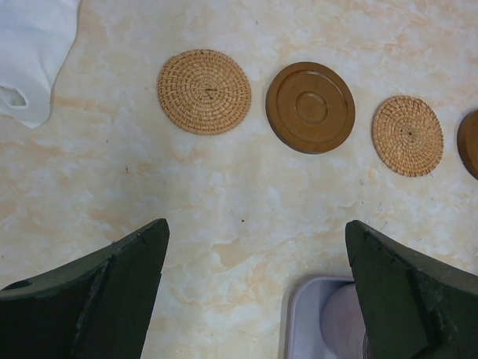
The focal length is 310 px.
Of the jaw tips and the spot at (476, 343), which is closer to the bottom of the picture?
The spot at (476, 343).

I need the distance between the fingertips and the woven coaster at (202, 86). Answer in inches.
9.0 inches.

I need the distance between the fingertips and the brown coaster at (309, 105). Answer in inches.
9.7 inches.

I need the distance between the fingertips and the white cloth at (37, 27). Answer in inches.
11.8 inches.

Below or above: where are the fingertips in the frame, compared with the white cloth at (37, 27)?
Below.

